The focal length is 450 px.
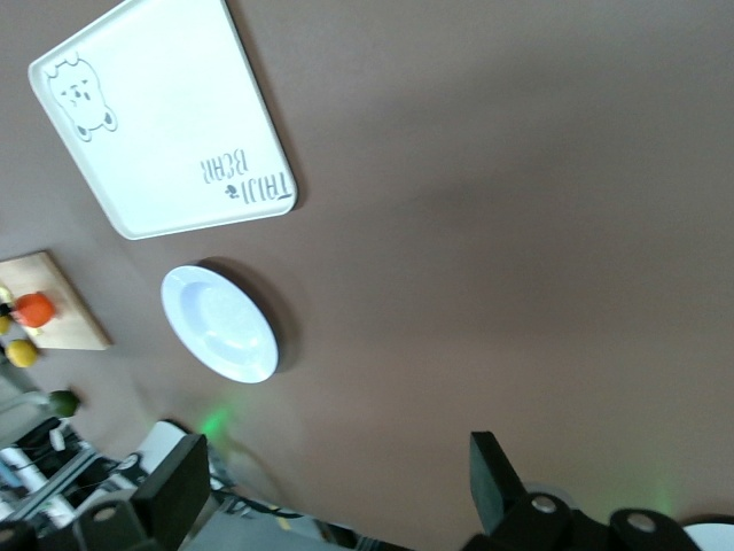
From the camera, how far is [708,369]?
0.410m

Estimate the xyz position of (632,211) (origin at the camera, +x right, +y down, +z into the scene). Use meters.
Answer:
(0.221, -0.055, 0.371)

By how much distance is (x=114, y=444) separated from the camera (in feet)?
4.441

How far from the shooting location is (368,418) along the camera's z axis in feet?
2.255

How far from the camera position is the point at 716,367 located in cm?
40.6

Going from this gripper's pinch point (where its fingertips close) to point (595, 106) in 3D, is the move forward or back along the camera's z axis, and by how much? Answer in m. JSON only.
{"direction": "forward", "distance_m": 0.180}

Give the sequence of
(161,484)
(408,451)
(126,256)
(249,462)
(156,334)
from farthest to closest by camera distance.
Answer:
(249,462)
(156,334)
(126,256)
(408,451)
(161,484)

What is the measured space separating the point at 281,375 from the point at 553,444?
42.3 cm

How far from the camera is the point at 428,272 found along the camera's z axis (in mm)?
498

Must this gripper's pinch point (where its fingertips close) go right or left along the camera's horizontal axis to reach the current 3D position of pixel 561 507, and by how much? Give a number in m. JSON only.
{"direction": "right", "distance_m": 0.055}

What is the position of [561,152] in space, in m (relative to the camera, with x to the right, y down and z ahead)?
(0.161, -0.105, 0.372)

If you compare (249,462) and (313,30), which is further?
(249,462)

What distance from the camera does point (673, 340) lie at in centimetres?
41.1

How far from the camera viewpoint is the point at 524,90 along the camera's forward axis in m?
0.361

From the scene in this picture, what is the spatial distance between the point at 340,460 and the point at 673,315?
1.948ft

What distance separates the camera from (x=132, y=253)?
748mm

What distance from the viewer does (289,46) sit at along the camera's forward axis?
0.433 metres

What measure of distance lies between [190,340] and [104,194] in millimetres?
268

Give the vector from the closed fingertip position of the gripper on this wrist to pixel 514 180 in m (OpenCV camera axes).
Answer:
(0.142, -0.147, 0.239)

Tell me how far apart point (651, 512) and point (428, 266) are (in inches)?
15.82

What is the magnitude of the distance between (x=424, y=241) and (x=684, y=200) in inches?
9.11

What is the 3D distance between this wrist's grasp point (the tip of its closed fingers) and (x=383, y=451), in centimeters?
59.8

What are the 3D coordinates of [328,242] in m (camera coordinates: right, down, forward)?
(-0.050, -0.042, 0.541)

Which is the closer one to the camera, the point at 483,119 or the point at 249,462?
the point at 483,119

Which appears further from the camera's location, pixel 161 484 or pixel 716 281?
pixel 716 281

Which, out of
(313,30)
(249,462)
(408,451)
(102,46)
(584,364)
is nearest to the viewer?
(313,30)

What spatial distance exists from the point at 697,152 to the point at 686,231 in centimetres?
6.5
